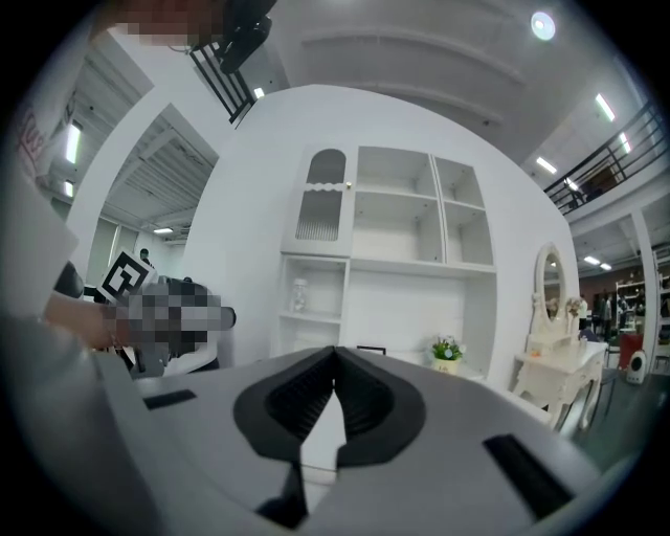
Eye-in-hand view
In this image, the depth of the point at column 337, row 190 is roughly 26.2 inches.
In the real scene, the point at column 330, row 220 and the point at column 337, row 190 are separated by 6.2 inches, point to point.
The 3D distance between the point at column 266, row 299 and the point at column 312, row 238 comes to 20.0 inches.
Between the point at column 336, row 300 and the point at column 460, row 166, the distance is 41.9 inches.
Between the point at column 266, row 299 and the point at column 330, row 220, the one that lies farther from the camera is the point at column 266, row 299.
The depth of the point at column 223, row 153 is 48.2 inches.
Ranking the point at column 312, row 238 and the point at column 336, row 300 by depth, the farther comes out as the point at column 336, row 300.
